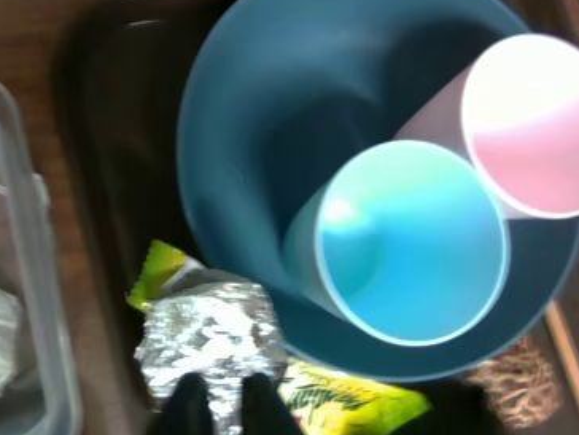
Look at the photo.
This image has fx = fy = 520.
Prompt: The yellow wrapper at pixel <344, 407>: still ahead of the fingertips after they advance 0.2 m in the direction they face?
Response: Nope

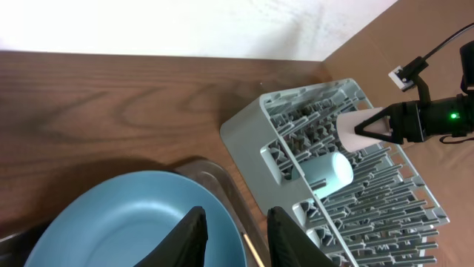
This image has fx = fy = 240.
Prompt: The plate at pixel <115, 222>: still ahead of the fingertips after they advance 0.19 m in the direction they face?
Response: Nope

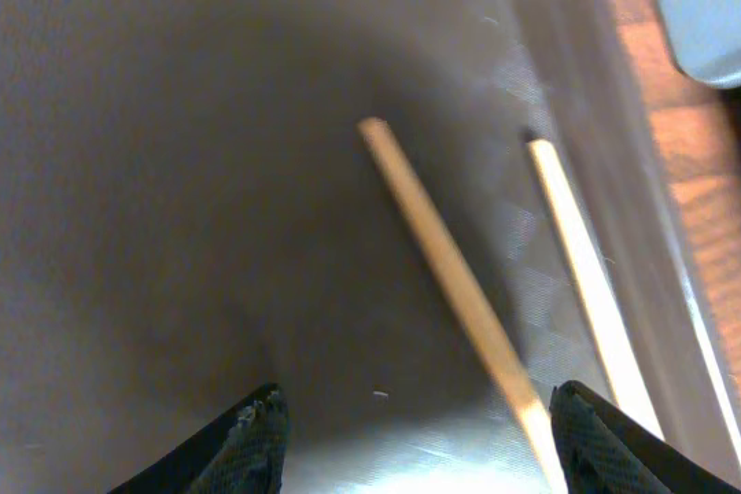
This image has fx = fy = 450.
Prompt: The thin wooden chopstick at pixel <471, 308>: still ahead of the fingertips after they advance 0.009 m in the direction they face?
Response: Yep

